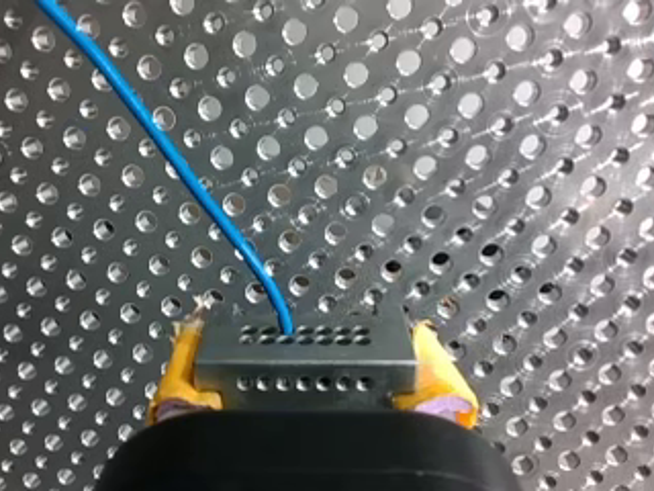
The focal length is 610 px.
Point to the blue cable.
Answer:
(166, 154)

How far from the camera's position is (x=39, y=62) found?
0.247 m

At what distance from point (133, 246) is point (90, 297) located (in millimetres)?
32

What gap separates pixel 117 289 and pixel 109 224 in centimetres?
3.0

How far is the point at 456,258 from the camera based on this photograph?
0.256 metres

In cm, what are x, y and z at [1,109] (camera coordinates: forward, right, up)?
(25.4, -13.7, 5.7)

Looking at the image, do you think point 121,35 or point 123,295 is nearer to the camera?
point 121,35

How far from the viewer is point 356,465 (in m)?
0.076

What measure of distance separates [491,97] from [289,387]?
0.164m

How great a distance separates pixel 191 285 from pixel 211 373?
0.536 feet

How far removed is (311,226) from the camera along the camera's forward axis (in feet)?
0.843

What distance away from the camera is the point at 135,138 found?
253 millimetres

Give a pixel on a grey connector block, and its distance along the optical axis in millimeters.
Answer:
[303,361], 112 millimeters

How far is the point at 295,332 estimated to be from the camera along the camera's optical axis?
0.121 m

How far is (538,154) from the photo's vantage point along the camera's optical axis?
0.795 ft

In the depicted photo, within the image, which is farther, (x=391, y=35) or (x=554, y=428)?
(x=554, y=428)

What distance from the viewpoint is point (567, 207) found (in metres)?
0.247

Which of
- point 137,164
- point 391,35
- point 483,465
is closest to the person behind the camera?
point 483,465

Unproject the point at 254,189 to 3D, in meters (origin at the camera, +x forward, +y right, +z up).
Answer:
(0.255, -0.030, 0.023)
